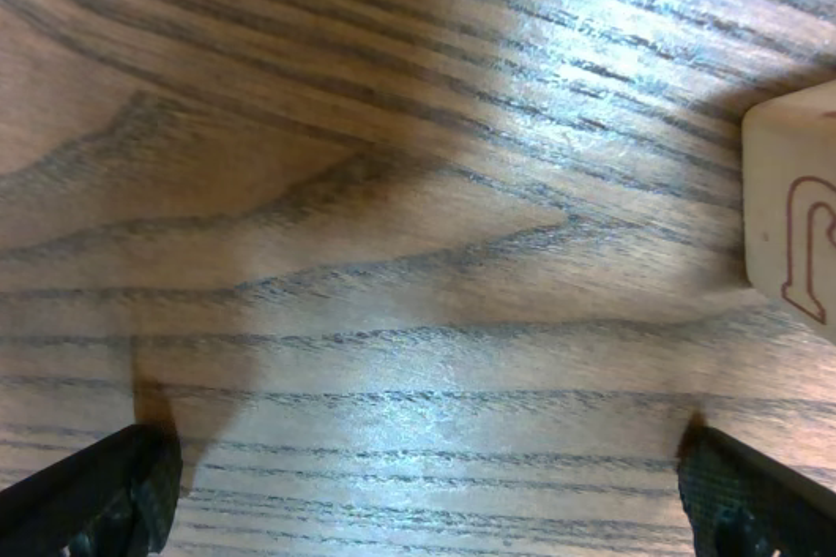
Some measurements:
What's the sideways correction so the jaws line up with the cream lettered block? In inches, please. 1.8 to the right
Report the depth value at the cream lettered block. In inches, please. 2.2
Q: Based on the wrist camera image, which vertical direction must the end effector shift to point directly at the cream lettered block? up
